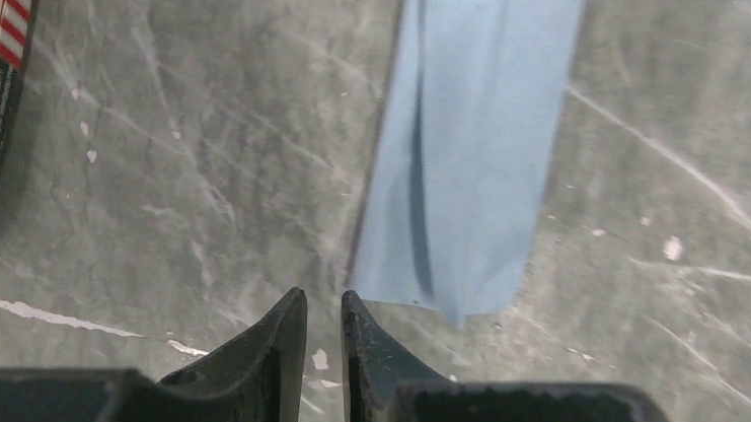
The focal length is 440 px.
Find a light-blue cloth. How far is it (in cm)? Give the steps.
Location: (482, 49)
Edges: (380, 133), (548, 168)
Span in the image = sqrt((548 - 380)^2 + (168 - 133)^2) = 172 px
Actual span ≈ 6.4 cm
Distance from the camera = focal length * actual span / span in the image = 440 * 6.4 / 172 = 16.4 cm
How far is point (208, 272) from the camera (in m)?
0.176
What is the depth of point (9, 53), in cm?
15.3
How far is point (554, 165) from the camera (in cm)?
16.3
